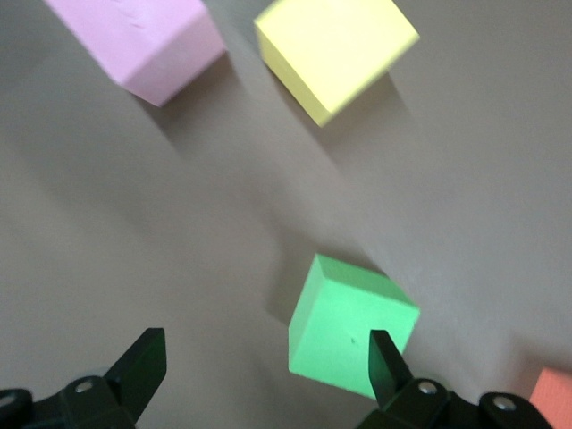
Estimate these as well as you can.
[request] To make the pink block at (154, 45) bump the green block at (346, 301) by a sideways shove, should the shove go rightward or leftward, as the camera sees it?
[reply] Rightward.
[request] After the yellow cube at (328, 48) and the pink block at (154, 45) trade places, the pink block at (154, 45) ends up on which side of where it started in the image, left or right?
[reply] Right.
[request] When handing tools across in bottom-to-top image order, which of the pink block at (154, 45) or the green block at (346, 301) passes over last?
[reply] The pink block.
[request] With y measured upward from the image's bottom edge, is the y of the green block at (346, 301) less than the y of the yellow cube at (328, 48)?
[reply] Yes.
